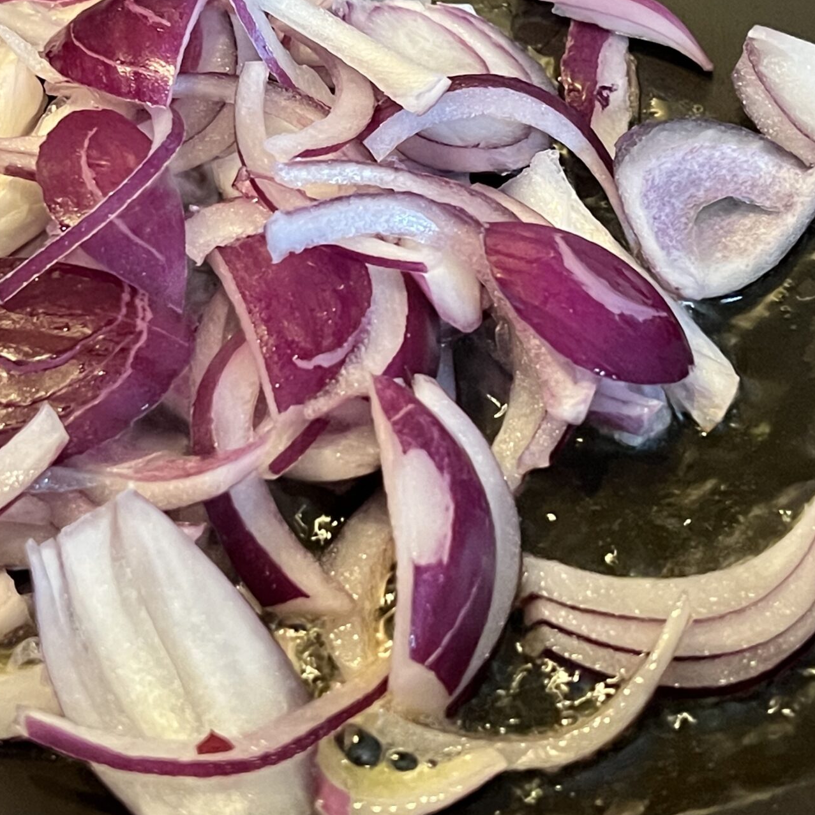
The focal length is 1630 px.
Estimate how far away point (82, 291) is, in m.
0.246
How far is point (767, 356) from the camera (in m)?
0.261
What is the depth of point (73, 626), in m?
0.221
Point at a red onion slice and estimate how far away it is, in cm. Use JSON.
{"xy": [210, 745], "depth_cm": 21.0}
